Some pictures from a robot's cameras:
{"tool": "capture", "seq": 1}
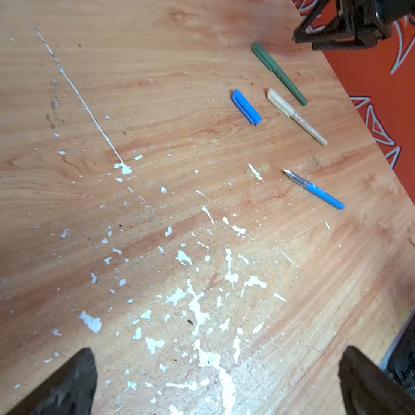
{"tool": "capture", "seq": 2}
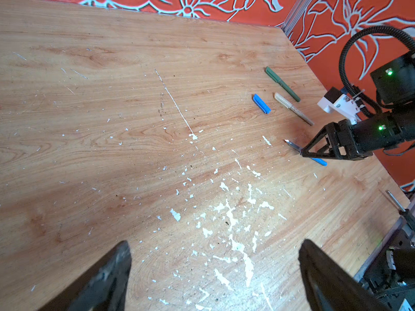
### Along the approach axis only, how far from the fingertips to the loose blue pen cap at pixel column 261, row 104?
about 0.385 m

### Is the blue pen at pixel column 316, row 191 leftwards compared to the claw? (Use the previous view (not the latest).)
no

